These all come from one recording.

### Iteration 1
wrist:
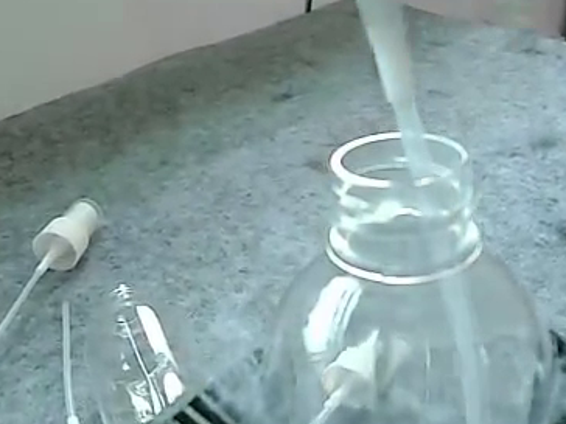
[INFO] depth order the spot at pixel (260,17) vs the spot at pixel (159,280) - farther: The spot at pixel (260,17).
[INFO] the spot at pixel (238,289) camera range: 34.0 cm.
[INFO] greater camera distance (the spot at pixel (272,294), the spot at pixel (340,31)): The spot at pixel (340,31).

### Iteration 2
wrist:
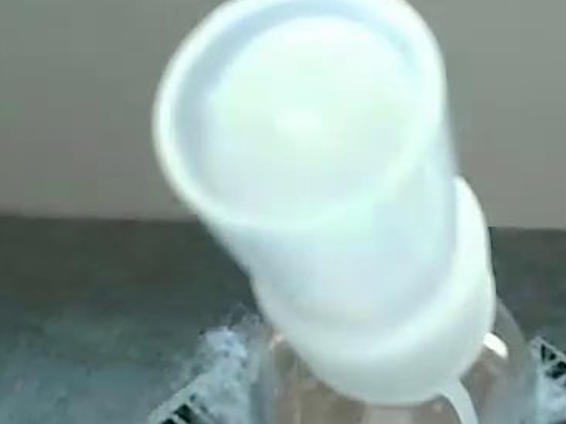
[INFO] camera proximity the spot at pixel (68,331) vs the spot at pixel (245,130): The spot at pixel (245,130).
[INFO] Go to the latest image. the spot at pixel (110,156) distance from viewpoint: 53.0 cm.
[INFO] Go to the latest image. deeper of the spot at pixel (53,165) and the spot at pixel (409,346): The spot at pixel (53,165).
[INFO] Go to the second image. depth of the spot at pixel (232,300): 42.8 cm.
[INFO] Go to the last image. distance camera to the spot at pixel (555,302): 37.8 cm.
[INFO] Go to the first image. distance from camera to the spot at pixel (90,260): 36.6 cm.
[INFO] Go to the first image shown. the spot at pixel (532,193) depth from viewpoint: 40.6 cm.
